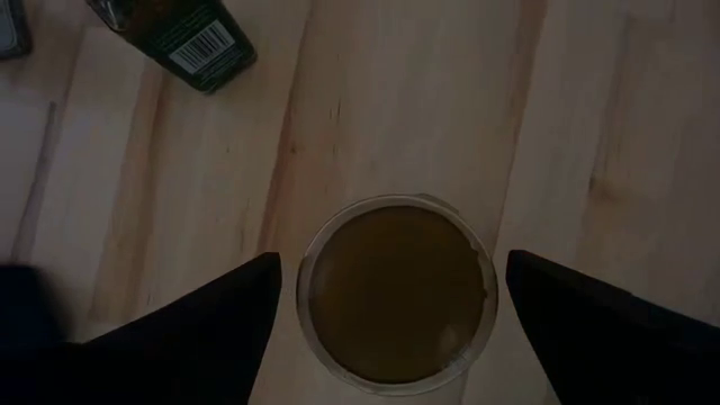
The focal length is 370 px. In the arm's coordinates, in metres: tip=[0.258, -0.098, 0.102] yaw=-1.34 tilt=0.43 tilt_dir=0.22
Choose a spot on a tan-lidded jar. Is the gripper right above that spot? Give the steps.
Tan-lidded jar: at (396, 290)
Spot straight below the gripper: (396, 269)
Offset right in the picture: about 0.000 m
Offset up in the picture: about -0.004 m
Picture right, in the arm's axes = (cos(yaw), sin(yaw)) = (cos(-1.34), sin(-1.34)) = (0.229, -0.973)
Picture up, in the arm's axes = (-sin(yaw), cos(yaw)) = (0.973, 0.229)
Move = offset right * picture right + offset up * picture up = 0.000 * (0.229, -0.973) + (-0.004) * (0.973, 0.229) = (-0.004, -0.001) m
Target = tip + move = (0.258, -0.098) + (-0.004, -0.001) = (0.254, -0.099) m
Distance to move = sqrt((-0.004)^2 + (-0.001)^2) = 0.004 m
Lined up (within 0.02 m)? 0.004 < 0.02, so yes
